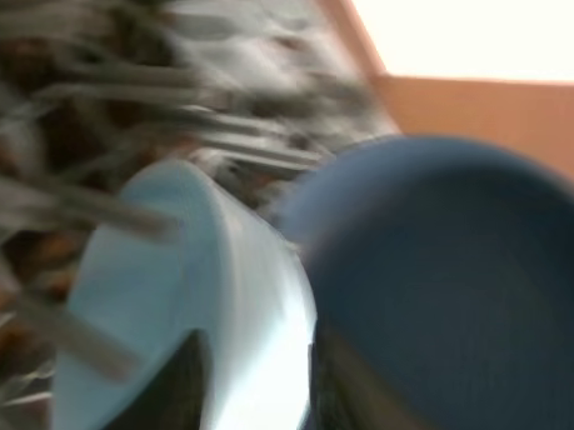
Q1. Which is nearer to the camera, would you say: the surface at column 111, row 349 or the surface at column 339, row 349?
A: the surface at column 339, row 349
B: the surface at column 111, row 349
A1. A

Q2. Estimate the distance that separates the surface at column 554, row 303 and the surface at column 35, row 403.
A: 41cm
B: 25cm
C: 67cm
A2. B

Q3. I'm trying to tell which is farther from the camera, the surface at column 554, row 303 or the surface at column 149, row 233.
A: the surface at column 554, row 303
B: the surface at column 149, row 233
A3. A

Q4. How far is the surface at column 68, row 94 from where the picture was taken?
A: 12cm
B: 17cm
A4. B

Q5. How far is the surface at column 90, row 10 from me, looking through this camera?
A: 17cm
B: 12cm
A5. A

